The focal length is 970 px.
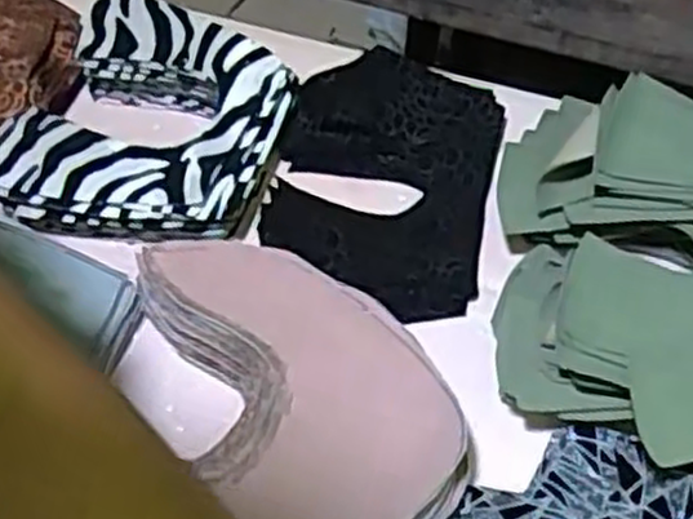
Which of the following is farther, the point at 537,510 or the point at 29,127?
the point at 29,127

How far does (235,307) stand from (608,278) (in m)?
0.177

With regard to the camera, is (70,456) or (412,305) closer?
(70,456)

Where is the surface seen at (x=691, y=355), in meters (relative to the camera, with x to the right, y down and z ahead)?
(0.155, 0.043, 0.436)

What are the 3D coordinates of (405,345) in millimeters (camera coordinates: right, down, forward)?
(29, 41, 466)

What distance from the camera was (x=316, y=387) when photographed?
45.6 centimetres

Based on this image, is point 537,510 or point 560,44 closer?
point 537,510

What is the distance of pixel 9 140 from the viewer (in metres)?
0.537

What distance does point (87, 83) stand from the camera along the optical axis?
60.4cm

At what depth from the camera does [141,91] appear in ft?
1.958

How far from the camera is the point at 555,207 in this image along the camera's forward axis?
0.512 metres

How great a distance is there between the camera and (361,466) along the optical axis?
0.443 metres

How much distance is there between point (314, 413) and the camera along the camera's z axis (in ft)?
1.483

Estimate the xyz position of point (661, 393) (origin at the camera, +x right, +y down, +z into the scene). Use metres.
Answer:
(0.140, 0.059, 0.432)

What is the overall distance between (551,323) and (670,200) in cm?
10.1

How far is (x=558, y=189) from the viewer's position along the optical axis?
50.6 centimetres

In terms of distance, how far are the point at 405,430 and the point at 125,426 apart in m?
0.156

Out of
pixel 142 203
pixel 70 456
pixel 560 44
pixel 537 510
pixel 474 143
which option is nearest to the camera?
pixel 70 456

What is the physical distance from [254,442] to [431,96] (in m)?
0.243

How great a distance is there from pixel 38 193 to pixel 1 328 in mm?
226

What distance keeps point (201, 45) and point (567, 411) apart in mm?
300

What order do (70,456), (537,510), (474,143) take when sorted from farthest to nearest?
1. (474,143)
2. (537,510)
3. (70,456)

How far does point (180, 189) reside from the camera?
518mm
